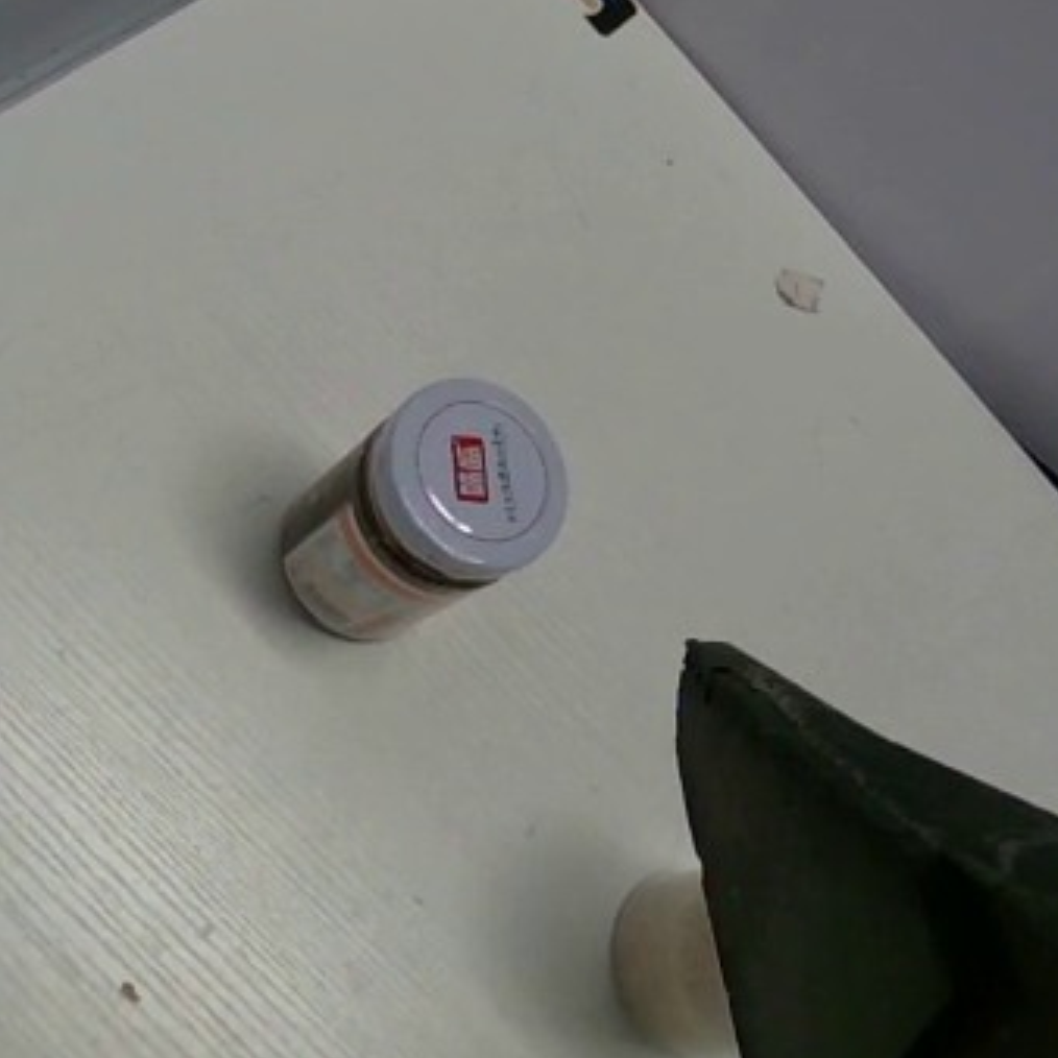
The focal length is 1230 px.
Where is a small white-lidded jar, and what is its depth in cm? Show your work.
Location: (442, 502)
Edge pixels: (376, 428), (465, 594)
Size in the image = √((465 - 376)² + (594 - 428)²) = 188 px
Actual size ≈ 5.8 cm
Distance = focal length × actual size / size in the image = 1230 × 5.8 / 188 = 37.9 cm
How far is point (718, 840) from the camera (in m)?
0.130
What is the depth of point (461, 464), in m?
0.364
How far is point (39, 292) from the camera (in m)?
0.429
